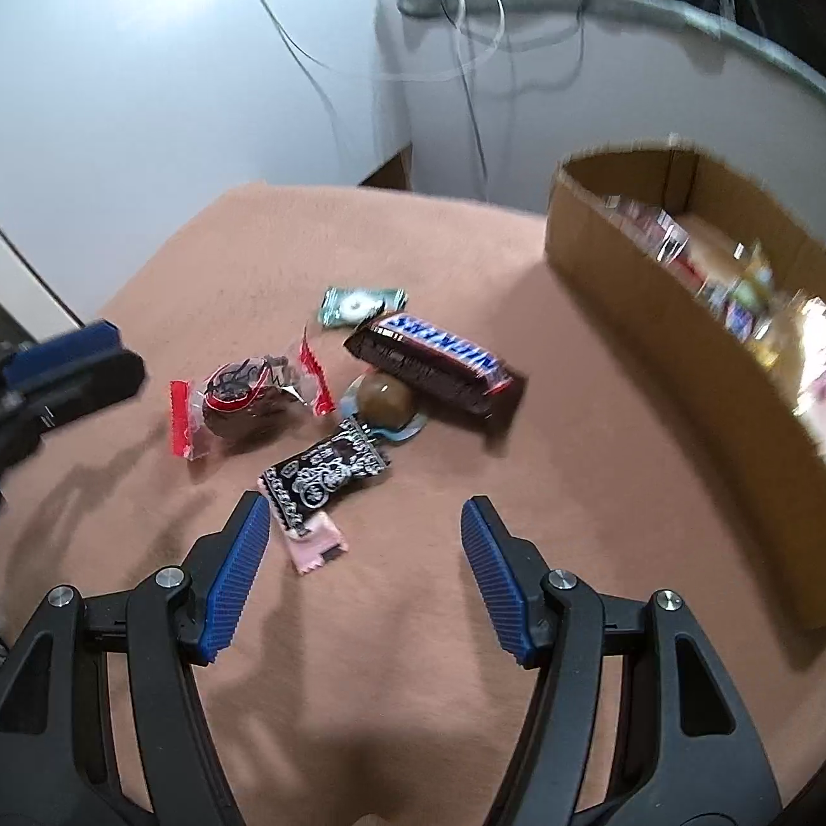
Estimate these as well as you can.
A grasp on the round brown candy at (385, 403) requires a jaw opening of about 0.027 m.
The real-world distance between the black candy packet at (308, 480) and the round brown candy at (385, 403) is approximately 0.045 m.
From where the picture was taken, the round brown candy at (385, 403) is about 0.162 m away.
